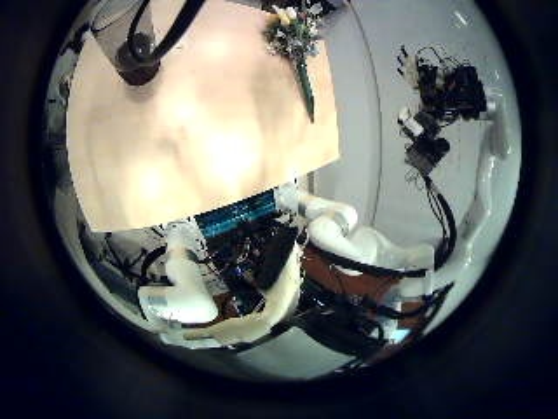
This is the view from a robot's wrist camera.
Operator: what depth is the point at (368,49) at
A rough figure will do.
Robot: ~79 centimetres
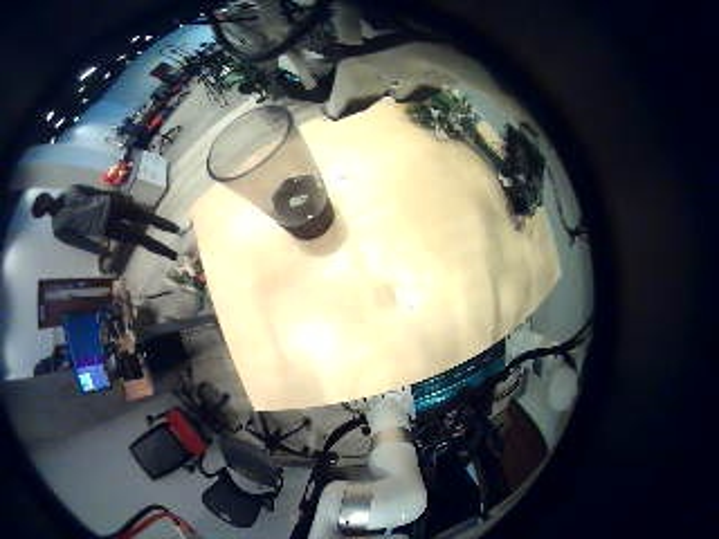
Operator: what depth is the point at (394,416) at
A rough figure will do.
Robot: ~30 centimetres
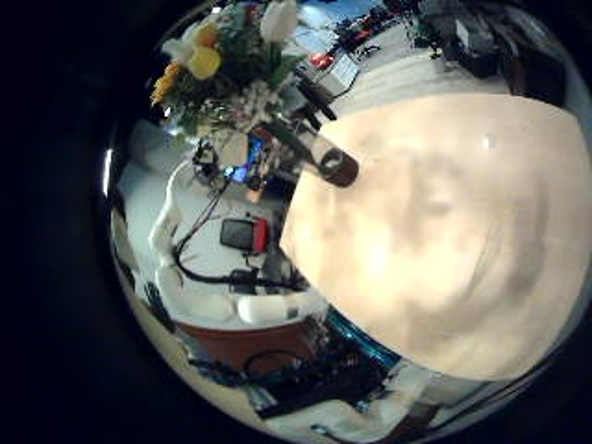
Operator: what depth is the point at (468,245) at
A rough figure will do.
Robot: ~22 centimetres
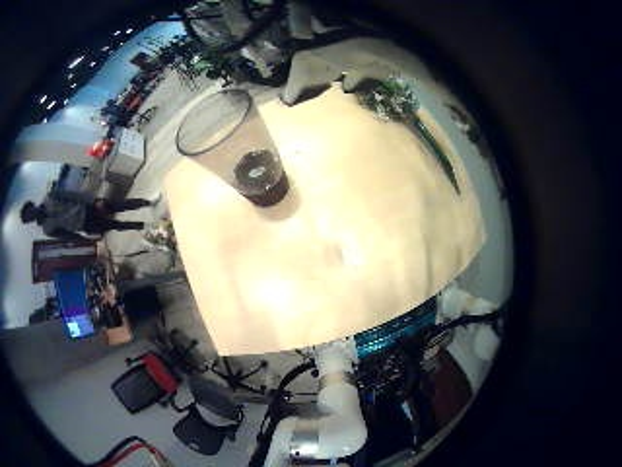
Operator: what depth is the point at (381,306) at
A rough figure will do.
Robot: ~28 centimetres
